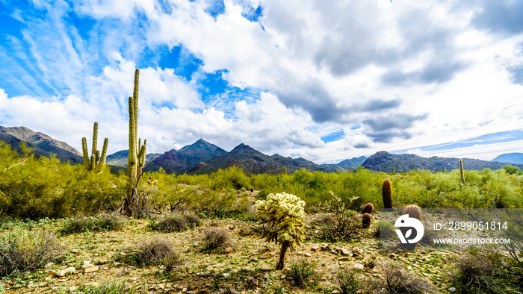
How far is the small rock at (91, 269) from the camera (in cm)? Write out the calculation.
Endpoints: (83, 270), (99, 267)
Actual span ~ 33.4 cm
Span in the image = sqrt((99 - 83)**2 + (270 - 267)**2) = 16 px
Focal length ~ 190 px
Distance from the camera = focal length * actual span / span in the image = 190 * 33.4 / 16 = 396.6 cm
